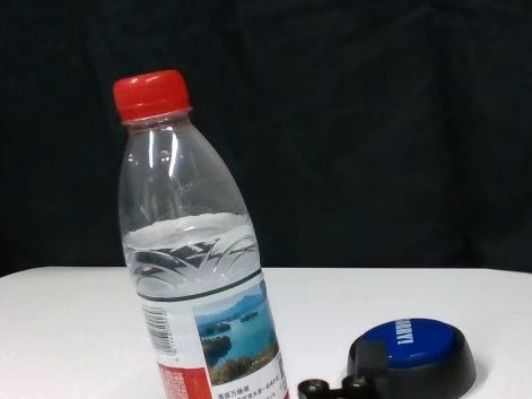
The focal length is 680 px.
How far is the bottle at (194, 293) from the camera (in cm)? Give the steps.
Actual span ≈ 5.9 cm
Edge pixels: (141, 305), (262, 279)
Span in pixels = sqrt((262 - 141)^2 + (305 - 279)^2) = 124 px
Depth = focal length * actual span / span in pixels = 680 * 5.9 / 124 = 32.4 cm
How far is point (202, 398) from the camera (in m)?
0.332
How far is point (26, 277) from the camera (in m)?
0.919
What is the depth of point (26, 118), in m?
0.806
